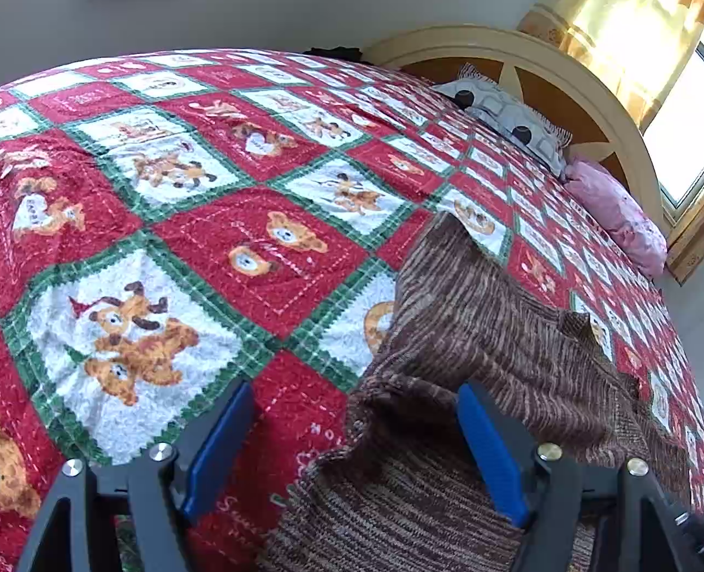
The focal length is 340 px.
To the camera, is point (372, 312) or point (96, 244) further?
point (372, 312)

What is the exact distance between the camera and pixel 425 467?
12.0cm

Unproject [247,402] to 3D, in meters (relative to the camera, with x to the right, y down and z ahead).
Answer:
(-0.035, 0.039, 0.102)

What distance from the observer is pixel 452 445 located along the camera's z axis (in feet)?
0.43

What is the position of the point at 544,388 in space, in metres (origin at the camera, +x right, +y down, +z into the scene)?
(0.119, 0.062, 0.175)

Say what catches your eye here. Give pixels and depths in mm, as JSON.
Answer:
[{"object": "grey pillow", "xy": [510, 116], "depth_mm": 1087}, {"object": "brown knit sweater", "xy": [500, 351], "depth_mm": 173}, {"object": "red teddy-bear quilt", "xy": [144, 264], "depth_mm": 131}]

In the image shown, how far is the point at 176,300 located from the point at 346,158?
0.707 ft

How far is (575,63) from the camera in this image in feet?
3.33

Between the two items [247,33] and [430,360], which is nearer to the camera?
[430,360]

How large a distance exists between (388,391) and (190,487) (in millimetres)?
80

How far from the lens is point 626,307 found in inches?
18.11

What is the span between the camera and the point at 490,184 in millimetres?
466

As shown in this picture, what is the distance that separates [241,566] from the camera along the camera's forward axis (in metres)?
0.07

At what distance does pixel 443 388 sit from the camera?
12.9cm

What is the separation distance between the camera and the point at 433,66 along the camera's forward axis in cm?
133.6

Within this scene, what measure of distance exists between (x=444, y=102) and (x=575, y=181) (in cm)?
58.1

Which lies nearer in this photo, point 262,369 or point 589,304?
point 262,369

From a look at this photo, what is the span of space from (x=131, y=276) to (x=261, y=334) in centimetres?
6.5
